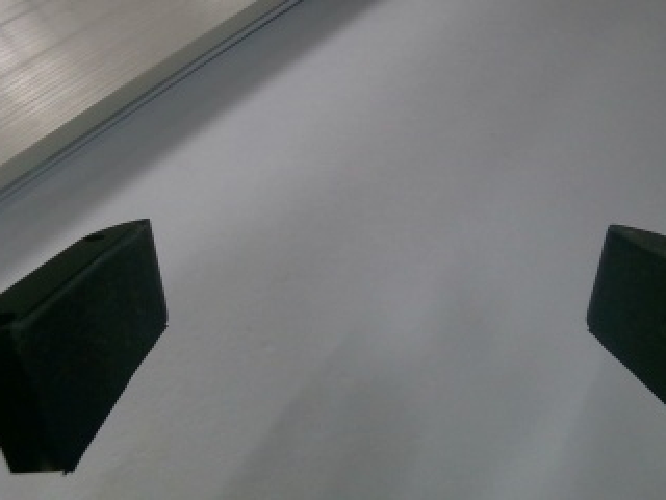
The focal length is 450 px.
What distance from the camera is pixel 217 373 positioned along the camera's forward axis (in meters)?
0.150

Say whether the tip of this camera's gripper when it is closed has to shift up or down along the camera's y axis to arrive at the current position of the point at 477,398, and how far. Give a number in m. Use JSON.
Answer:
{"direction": "down", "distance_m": 0.044}

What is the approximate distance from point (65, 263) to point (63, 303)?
12mm

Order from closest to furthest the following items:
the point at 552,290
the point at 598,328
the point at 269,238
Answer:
the point at 598,328 → the point at 552,290 → the point at 269,238

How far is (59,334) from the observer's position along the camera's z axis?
6.7cm

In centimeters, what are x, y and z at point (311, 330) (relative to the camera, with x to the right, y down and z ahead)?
(-0.7, 2.7, 15.5)

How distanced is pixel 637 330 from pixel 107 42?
273 millimetres

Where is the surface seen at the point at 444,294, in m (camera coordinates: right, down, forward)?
(0.039, 0.016, 0.158)

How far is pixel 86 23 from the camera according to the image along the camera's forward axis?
0.852ft

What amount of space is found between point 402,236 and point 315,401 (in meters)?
0.069

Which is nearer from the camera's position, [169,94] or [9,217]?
[9,217]

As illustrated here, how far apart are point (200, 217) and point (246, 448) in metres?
0.094

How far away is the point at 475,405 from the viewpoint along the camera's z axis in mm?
136

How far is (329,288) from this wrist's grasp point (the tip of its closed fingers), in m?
0.056

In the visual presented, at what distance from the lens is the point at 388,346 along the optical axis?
0.490 feet

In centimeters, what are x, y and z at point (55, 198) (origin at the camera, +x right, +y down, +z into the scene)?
(-12.3, -2.3, 20.2)

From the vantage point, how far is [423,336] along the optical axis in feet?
0.492

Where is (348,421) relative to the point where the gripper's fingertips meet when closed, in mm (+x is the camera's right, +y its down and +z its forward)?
(-8, 50, 26)

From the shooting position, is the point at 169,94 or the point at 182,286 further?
the point at 169,94

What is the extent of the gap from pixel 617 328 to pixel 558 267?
0.081 meters

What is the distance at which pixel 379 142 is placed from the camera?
0.203 metres

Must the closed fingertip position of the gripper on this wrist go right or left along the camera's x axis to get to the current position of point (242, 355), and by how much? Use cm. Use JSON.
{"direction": "left", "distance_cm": 4.3}

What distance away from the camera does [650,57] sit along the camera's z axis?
0.220 m

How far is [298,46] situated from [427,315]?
0.175 metres

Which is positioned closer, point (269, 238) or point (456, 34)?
point (269, 238)

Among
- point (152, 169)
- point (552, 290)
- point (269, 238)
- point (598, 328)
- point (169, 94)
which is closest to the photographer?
point (598, 328)

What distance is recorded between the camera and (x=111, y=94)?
21.8 centimetres
